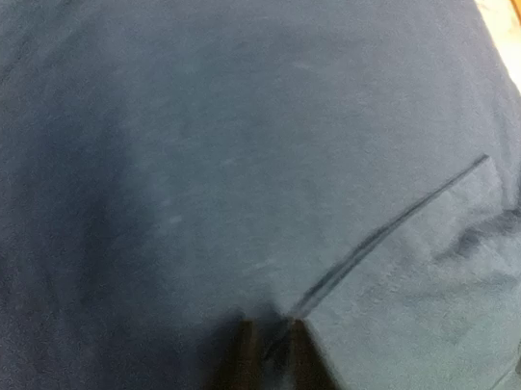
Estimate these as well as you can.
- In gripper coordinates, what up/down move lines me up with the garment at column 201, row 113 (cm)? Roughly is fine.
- 6 cm up.
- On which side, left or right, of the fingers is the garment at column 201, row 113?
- Left.
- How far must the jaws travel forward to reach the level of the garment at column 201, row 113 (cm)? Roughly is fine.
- 4 cm.
